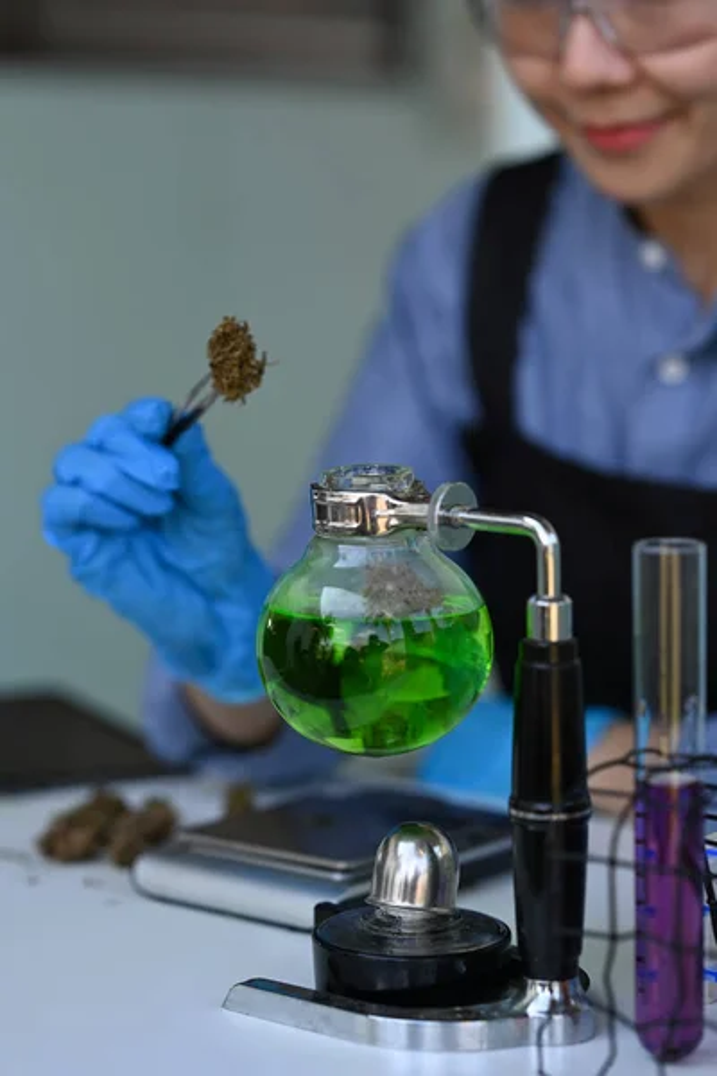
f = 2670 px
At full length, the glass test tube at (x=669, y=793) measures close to 201 millimetres.
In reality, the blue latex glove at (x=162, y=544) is 88 millimetres wide.
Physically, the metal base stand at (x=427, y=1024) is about 149 millimetres in length.
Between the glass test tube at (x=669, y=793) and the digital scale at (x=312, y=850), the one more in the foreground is the glass test tube.
